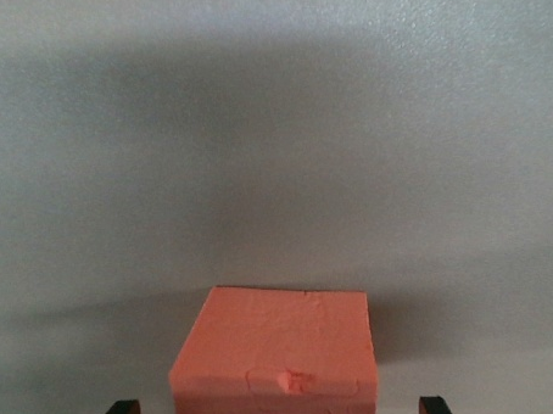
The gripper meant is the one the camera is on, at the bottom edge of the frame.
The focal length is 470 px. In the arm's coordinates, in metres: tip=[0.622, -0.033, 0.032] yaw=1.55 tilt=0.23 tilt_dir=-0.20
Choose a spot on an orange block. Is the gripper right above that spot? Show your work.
Orange block: pixel (272, 406)
Where the gripper would land: (281, 407)
Offset right in the picture ≈ 0.001 m
Offset up in the picture ≈ 0.019 m
Picture right, in the arm's axes = (cos(yaw), sin(yaw)) = (cos(1.55), sin(1.55)) = (0.021, 1.000)
Picture up, in the arm's axes = (-sin(yaw), cos(yaw)) = (-1.000, 0.021)
Move = offset right × picture right + offset up × picture up = 0.001 × (0.021, 1.000) + 0.019 × (-1.000, 0.021) = (-0.019, 0.001) m
Target = tip + move = (0.622, -0.033) + (-0.019, 0.001) = (0.603, -0.032) m
Length of the move = √((-0.019)² + 0.001²) = 0.019 m
Lined up (within 0.02 m)? 0.019 < 0.02, so yes
